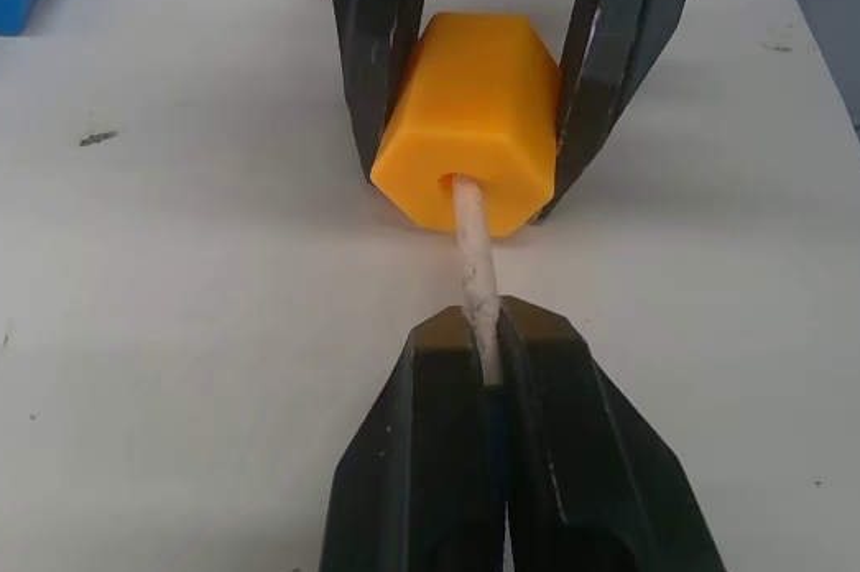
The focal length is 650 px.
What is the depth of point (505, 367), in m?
0.083
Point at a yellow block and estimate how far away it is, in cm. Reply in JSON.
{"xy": [474, 115], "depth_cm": 9.8}
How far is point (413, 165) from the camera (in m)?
0.105
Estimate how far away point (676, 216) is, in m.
0.128
